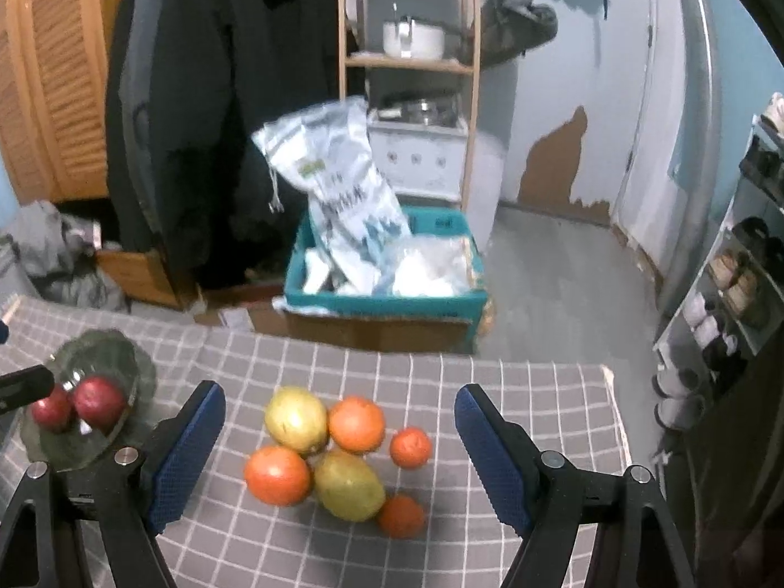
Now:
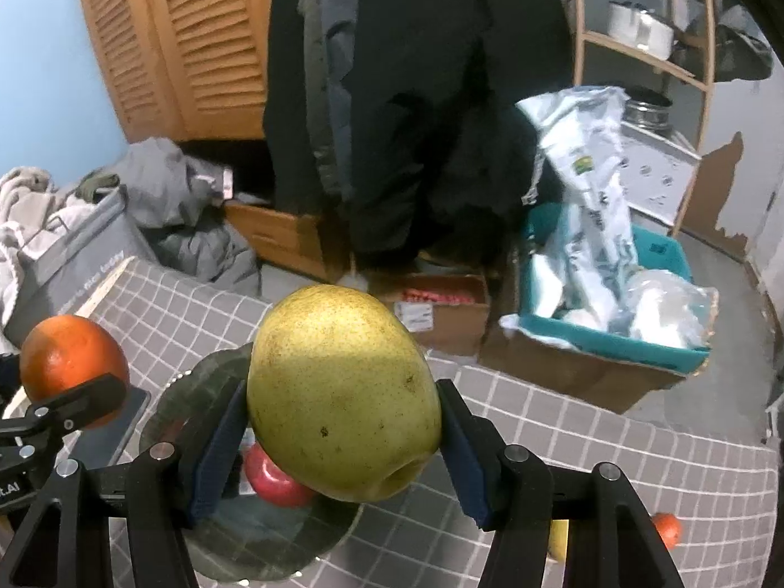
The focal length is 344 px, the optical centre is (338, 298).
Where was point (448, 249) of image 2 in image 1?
[270, 264]
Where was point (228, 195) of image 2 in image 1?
[97, 245]
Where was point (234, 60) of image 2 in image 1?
[89, 134]
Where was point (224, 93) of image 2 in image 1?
[84, 160]
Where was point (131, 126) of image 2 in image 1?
[22, 191]
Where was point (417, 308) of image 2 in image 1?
[237, 312]
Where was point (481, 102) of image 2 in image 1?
[245, 140]
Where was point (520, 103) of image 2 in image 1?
[253, 137]
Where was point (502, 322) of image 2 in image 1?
[274, 304]
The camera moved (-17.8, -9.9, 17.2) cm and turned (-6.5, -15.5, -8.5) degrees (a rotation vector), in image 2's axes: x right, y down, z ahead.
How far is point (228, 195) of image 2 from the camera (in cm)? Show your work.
In image 1: (97, 245)
Lens distortion: too large to triangulate
Depth by eye ~ 92.2 cm
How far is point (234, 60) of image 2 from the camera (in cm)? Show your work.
In image 1: (89, 134)
Lens distortion: too large to triangulate
Depth by eye ~ 55.7 cm
